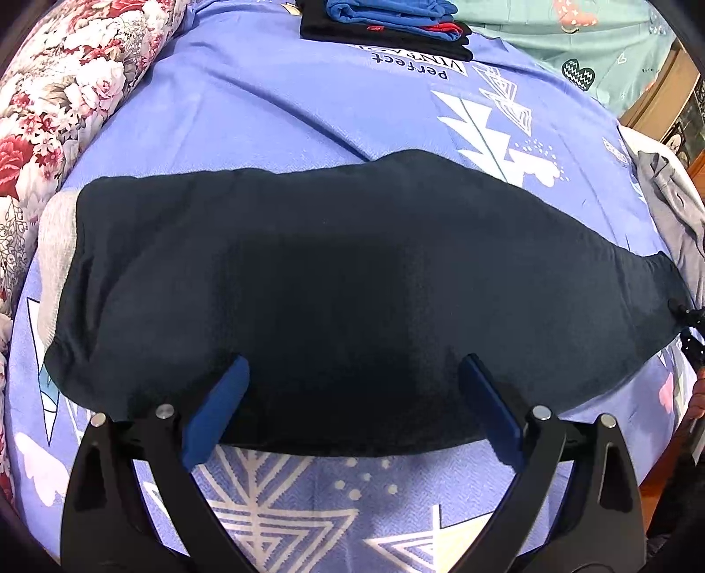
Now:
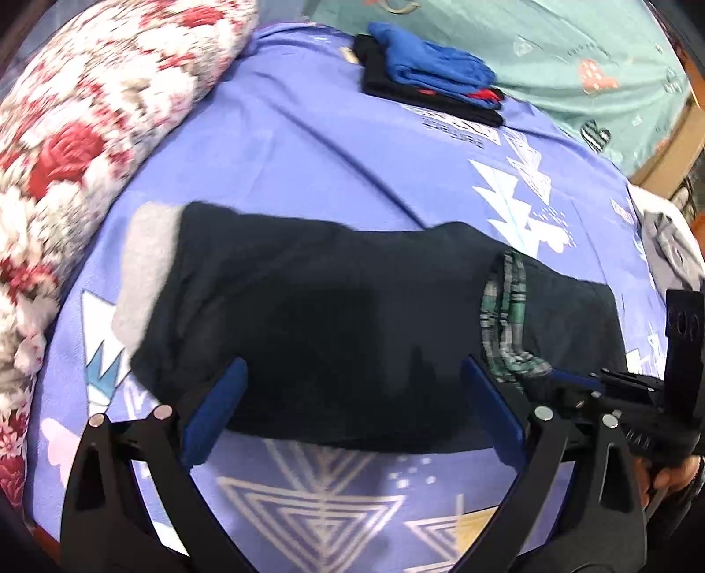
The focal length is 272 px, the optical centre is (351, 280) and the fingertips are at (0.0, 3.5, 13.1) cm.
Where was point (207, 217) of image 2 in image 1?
[99, 193]
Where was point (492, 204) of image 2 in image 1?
[462, 134]
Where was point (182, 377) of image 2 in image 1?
[91, 372]
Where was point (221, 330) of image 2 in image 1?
[129, 315]
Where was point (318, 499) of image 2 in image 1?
[248, 512]
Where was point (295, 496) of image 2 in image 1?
[221, 508]
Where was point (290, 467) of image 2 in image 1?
[212, 473]
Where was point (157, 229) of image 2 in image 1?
[60, 217]
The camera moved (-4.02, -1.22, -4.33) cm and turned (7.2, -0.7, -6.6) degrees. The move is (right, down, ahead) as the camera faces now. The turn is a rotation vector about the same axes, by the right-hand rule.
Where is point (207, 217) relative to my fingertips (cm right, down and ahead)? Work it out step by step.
In image 1: (99, 193)
Lens distortion: too large to triangulate
Depth by eye ≈ 14.3 cm
Right of the camera ≈ -8.6 cm
Down from the camera ≈ -3.8 cm
Offset = (right, down, depth) - fingertips = (-8.6, -3.8, 14.3) - (0.0, 3.5, 13.1) = (-8.6, -7.3, 1.2) cm
Between the fingers? no
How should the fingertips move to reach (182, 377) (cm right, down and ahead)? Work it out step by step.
In image 1: (91, 372)
Lens distortion: too large to triangulate
Depth by eye ≈ 12.1 cm
Right of the camera ≈ -9.3 cm
Down from the camera ≈ 5.3 cm
Offset = (right, down, depth) - fingertips = (-9.3, 5.3, 12.1) - (0.0, 3.5, 13.1) = (-9.3, 1.8, -1.0) cm
Between the fingers? no
